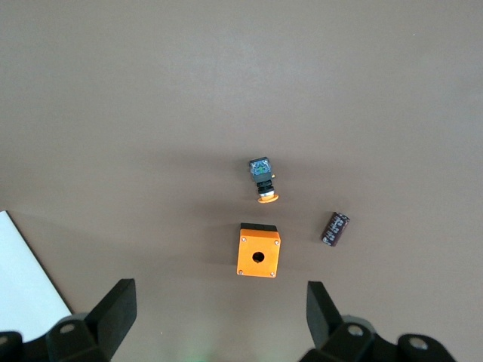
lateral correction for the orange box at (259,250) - Right.
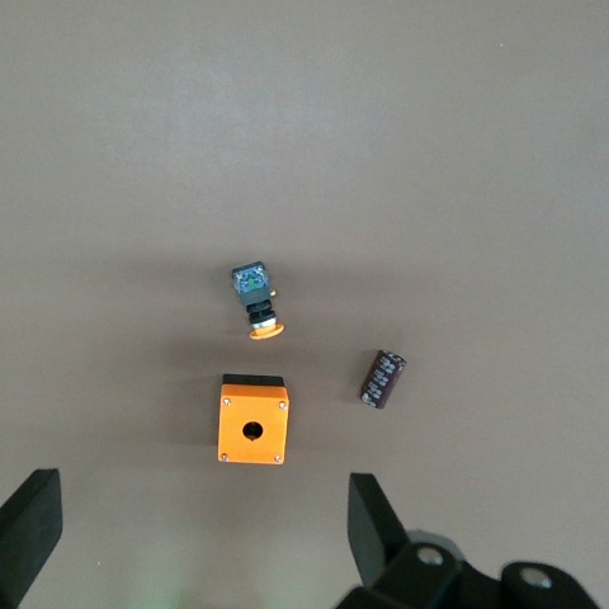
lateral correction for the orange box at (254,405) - Right.
